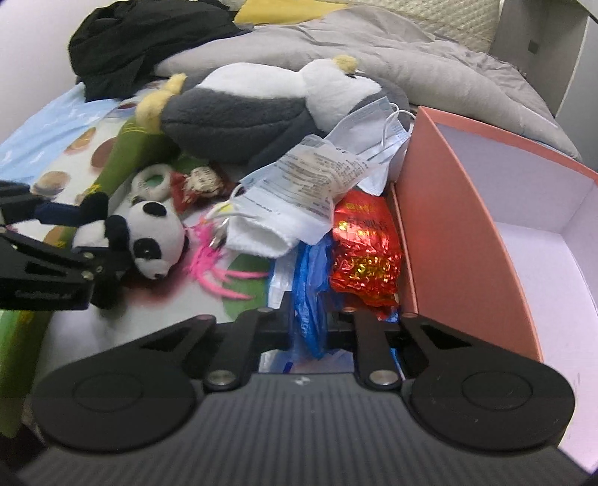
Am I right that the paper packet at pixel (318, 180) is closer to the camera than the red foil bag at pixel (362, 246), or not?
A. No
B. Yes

A

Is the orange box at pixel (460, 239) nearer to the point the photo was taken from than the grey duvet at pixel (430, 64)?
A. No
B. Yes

B

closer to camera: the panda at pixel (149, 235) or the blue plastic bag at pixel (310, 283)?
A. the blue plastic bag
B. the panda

A

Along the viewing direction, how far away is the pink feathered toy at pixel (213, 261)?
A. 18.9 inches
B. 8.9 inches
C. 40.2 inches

B

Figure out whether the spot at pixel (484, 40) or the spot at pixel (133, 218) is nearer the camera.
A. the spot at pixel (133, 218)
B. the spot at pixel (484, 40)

A

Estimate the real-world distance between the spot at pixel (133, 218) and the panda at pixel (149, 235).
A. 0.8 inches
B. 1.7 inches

A

